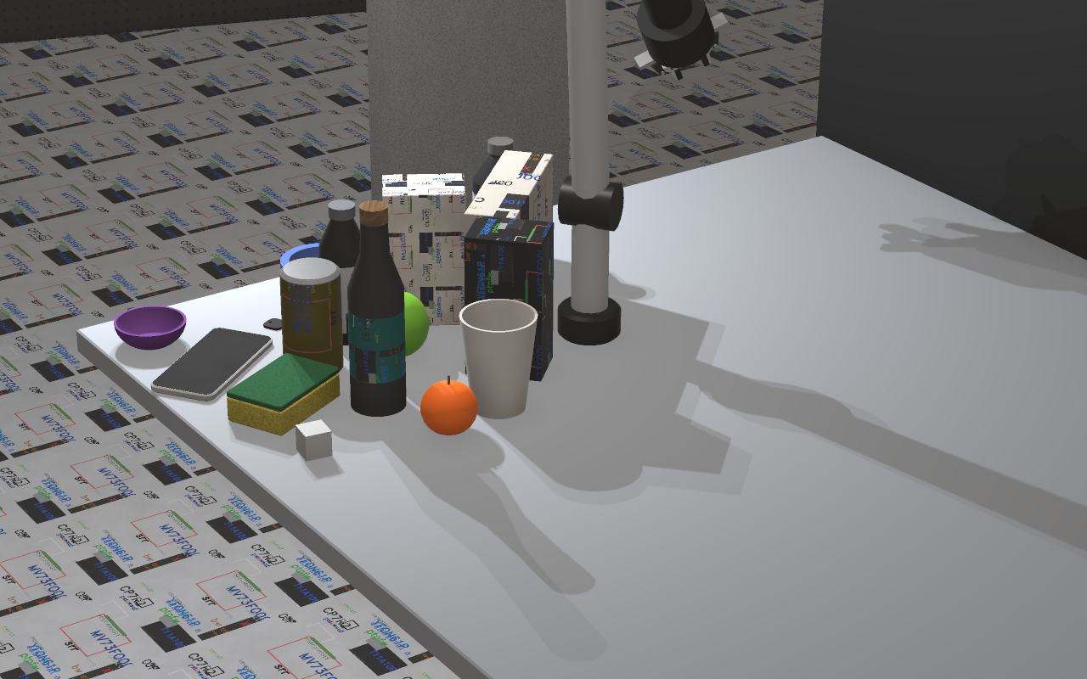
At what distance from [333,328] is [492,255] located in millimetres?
193

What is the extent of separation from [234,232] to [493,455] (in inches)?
100.39

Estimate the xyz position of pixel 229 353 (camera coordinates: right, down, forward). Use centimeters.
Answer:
(-34.9, 1.6, 282.4)

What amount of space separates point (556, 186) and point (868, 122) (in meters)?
1.093

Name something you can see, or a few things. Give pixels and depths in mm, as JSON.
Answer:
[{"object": "bottle", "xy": [376, 320], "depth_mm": 2657}, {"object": "sponge", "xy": [283, 394], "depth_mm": 2676}]

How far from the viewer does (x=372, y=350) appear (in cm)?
267.3

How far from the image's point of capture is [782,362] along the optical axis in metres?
2.829

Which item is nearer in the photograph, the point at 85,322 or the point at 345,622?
the point at 345,622

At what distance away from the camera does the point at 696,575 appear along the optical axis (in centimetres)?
241.9

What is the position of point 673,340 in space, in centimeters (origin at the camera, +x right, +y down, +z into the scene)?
(14.7, 0.1, 287.9)

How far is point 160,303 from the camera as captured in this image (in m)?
4.793

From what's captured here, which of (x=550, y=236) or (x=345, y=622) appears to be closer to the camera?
(x=550, y=236)

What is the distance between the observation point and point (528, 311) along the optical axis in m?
2.703

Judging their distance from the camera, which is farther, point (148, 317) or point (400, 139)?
point (400, 139)

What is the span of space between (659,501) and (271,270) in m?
2.489

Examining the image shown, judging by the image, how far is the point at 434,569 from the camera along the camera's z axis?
95.49 inches

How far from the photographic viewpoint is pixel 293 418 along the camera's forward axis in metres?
2.675

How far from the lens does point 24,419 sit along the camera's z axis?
4365 mm
